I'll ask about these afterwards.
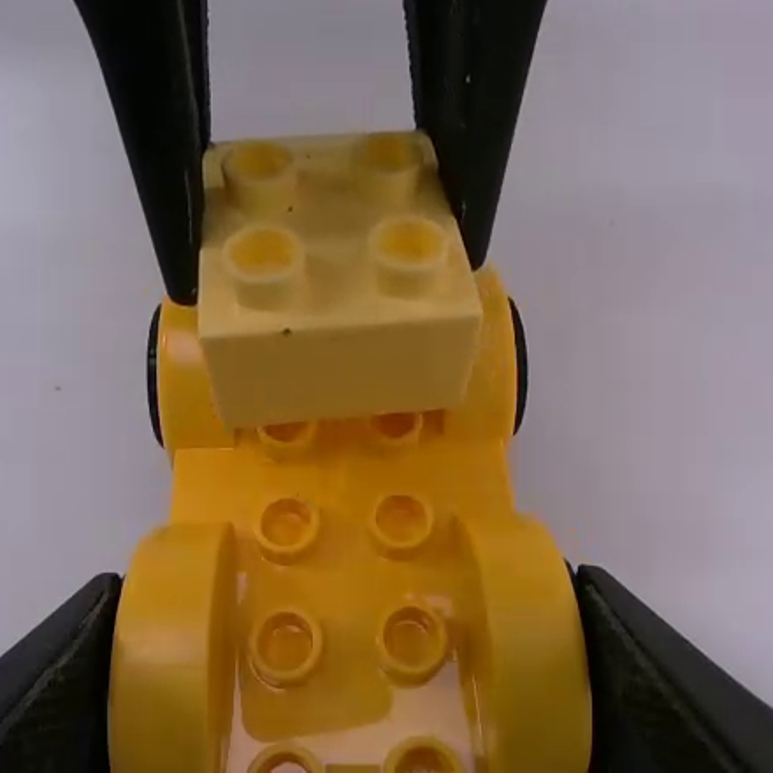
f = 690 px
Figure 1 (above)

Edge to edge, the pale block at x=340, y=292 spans 3.3 cm.
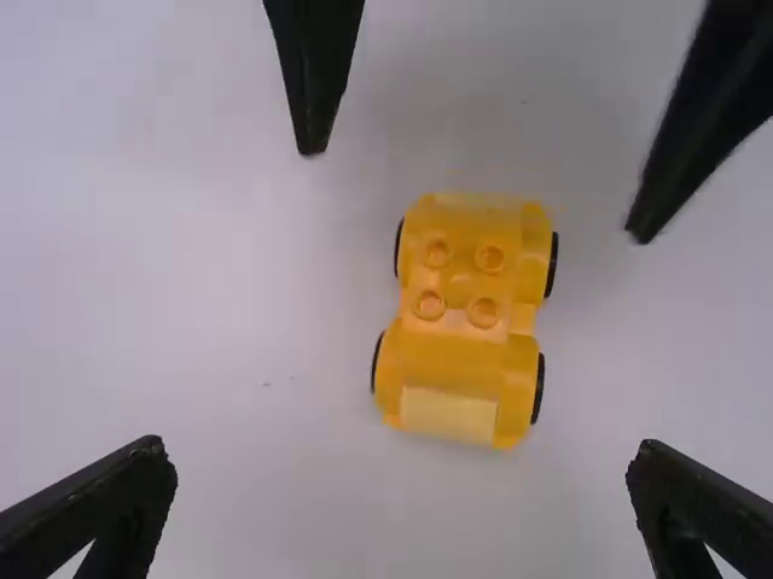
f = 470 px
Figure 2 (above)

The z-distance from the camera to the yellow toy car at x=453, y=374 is 15.1 cm.
